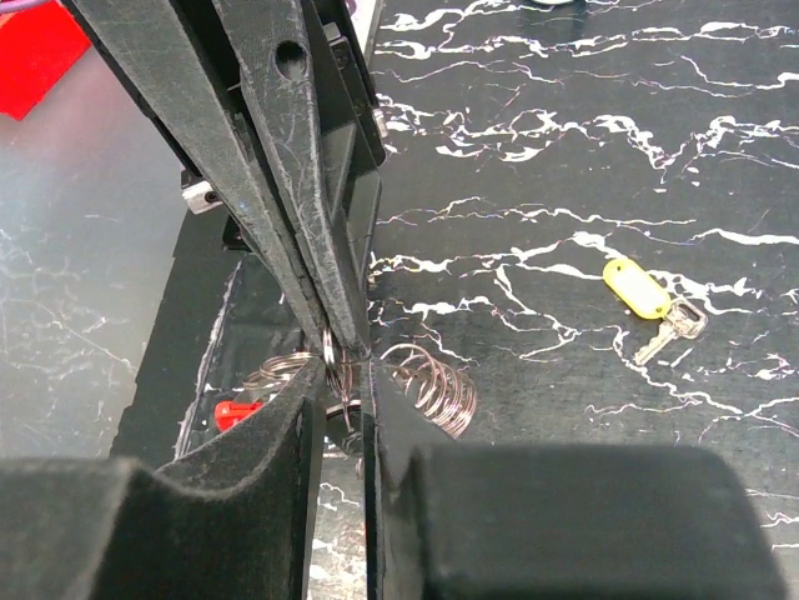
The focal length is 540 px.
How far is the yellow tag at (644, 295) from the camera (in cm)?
34.1
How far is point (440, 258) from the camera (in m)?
0.389
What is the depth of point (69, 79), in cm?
57.9
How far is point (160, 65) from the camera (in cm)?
13.5
